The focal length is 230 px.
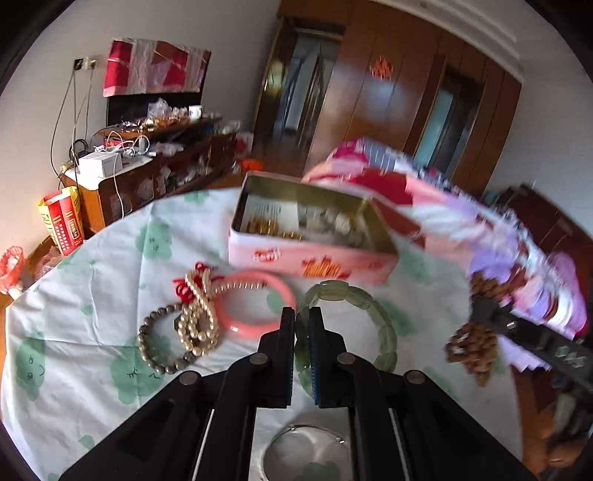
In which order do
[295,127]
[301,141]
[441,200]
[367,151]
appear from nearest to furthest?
[441,200] → [367,151] → [301,141] → [295,127]

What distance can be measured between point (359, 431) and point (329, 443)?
0.120 m

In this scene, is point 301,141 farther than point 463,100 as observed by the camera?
Yes

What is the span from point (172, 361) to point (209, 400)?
109mm

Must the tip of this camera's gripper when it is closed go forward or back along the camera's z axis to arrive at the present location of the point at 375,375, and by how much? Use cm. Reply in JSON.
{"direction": "back", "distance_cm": 6.4}

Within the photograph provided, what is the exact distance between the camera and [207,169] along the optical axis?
5.194 ft

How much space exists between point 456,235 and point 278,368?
710 millimetres

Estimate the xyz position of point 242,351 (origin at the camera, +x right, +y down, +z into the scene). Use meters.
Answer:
(-0.046, 0.078, 0.169)

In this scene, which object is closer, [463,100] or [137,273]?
[137,273]

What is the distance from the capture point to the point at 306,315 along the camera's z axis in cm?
11.8

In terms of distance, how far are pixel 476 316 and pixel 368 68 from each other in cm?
316.4

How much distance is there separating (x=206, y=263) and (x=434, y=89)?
121.70 inches

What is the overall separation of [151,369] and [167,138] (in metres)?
1.540

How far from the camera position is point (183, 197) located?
1.005ft

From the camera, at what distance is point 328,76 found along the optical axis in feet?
9.889

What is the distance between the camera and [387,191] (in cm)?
76.6

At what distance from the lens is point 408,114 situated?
2.271 meters

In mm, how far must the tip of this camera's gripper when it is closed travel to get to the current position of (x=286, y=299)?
90

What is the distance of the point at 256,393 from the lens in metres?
0.064

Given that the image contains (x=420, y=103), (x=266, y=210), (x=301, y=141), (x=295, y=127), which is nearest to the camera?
(x=266, y=210)

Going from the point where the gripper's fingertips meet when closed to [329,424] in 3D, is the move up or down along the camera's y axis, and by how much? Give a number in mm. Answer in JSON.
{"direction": "down", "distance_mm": 92}

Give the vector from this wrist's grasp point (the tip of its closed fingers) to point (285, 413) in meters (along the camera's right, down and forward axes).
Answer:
(-0.009, 0.080, 0.006)

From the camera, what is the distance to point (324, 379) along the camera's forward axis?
0.235 feet

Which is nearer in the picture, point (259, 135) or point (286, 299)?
point (286, 299)

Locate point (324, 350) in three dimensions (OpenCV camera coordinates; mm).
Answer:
(10, 38, 86)

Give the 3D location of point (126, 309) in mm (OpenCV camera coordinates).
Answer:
(-153, 49, 156)

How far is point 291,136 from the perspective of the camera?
3994mm
